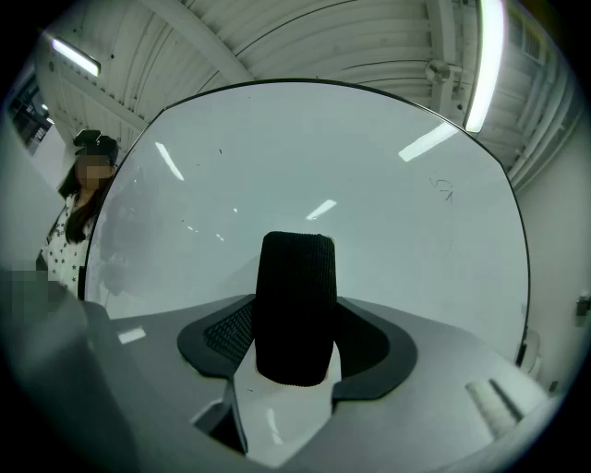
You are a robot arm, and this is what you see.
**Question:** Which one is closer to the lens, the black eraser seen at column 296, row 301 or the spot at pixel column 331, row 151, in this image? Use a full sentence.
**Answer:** When the black eraser seen at column 296, row 301 and the spot at pixel column 331, row 151 are compared by distance to the camera, the closer is the black eraser seen at column 296, row 301.

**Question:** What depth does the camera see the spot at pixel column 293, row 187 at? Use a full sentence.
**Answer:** From where the picture was taken, the spot at pixel column 293, row 187 is about 13.7cm away.

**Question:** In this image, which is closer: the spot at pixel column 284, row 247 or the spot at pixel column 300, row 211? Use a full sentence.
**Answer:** Checking the spot at pixel column 284, row 247 against the spot at pixel column 300, row 211, the one with less depth is the spot at pixel column 284, row 247.

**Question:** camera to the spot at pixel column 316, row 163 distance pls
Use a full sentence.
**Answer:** The camera is separated from the spot at pixel column 316, row 163 by 14.3cm.

